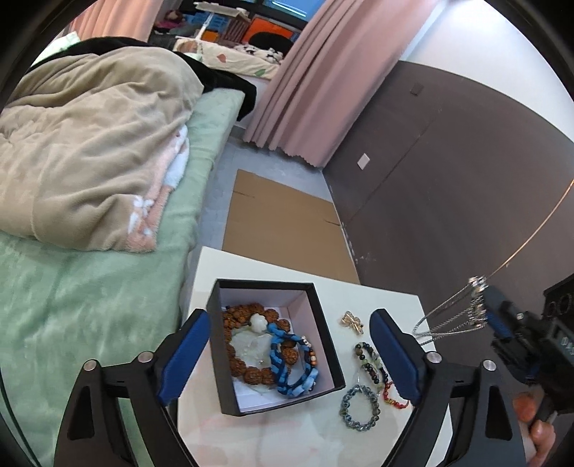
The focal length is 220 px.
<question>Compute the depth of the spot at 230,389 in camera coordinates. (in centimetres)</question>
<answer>about 13 centimetres</answer>
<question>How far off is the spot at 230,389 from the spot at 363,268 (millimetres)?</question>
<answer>about 1039 millimetres</answer>
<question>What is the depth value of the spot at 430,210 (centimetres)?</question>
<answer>about 77 centimetres</answer>
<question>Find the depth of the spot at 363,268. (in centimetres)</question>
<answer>about 108 centimetres</answer>
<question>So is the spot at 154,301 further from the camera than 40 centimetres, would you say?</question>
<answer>no</answer>
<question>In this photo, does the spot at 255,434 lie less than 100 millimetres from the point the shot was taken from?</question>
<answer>no</answer>
